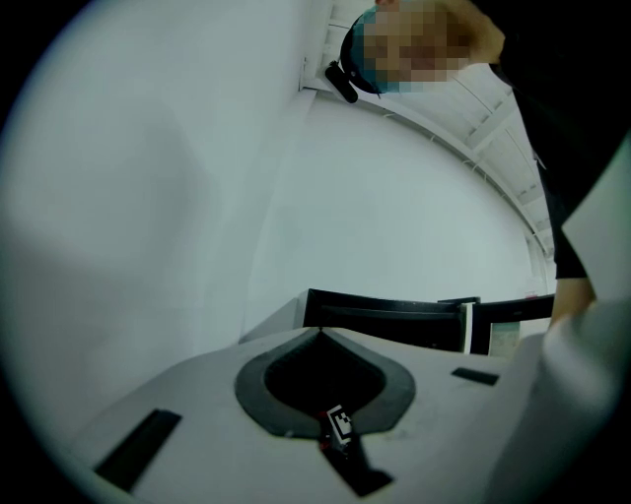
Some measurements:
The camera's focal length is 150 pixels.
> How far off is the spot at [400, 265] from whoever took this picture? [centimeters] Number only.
71.7
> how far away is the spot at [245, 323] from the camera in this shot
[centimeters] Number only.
52.5
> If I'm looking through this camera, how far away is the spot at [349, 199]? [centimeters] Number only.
74.1
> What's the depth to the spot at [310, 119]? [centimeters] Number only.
84.7
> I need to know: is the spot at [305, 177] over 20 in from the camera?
yes
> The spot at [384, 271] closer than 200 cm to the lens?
yes
